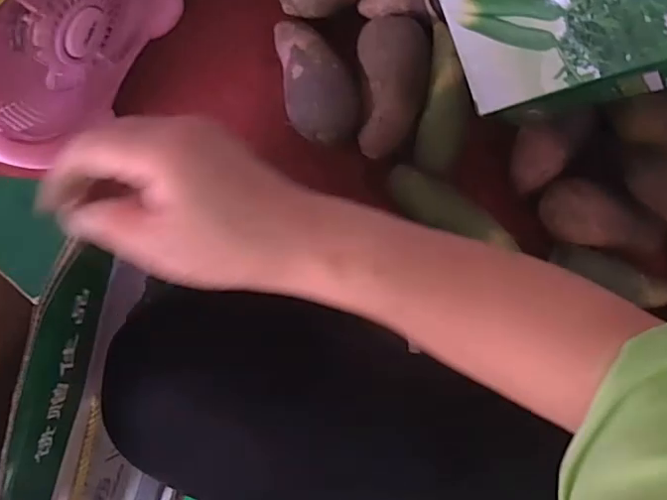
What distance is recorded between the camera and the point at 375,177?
71.3 cm

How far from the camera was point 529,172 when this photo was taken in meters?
0.66

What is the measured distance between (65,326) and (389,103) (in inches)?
17.94

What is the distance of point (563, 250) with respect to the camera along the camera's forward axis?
666 millimetres

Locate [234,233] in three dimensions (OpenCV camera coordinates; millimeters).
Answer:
(-41, -8, 250)

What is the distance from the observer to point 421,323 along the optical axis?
0.27 meters

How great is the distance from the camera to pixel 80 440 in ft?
1.27

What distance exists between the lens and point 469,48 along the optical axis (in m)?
0.53

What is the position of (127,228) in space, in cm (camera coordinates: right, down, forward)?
(-8.9, -1.2, 25.4)

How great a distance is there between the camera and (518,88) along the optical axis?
511 mm

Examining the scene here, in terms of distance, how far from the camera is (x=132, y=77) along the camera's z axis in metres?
0.75

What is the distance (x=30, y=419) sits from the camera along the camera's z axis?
0.31m

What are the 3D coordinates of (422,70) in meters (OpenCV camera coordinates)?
(0.095, -0.210, 0.682)
